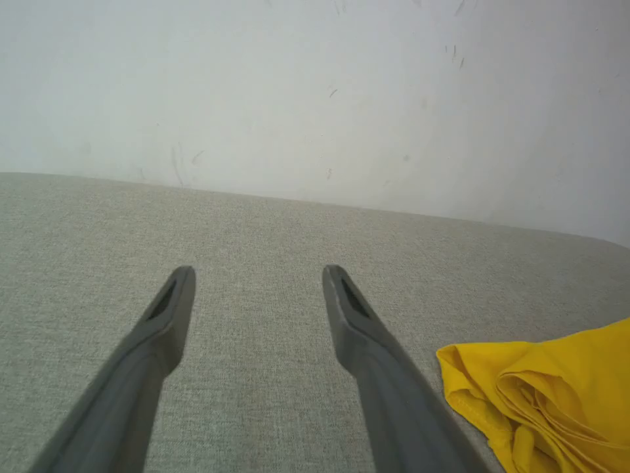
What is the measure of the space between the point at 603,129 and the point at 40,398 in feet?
2.74

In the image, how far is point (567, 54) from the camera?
20.38 inches

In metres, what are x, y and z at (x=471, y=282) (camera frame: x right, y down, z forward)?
(0.150, 0.044, 0.338)

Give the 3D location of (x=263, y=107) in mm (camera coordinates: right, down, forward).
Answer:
(-81, -201, 496)

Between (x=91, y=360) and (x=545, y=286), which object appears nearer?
(x=91, y=360)

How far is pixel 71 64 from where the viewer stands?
416mm

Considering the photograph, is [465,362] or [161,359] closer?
[161,359]

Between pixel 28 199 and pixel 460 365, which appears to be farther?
pixel 28 199

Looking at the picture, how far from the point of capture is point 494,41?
49.0 cm

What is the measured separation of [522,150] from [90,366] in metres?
0.69

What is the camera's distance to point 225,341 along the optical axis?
0.704 feet

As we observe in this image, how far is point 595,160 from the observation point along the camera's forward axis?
2.107 ft

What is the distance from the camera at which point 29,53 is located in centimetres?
39.7

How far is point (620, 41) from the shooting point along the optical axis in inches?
20.36

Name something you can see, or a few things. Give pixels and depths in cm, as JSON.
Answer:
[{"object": "garment", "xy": [568, 387], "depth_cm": 21.5}]

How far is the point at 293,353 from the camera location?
0.725 ft

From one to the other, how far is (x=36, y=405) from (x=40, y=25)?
49.8cm

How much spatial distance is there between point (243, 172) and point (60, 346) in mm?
418
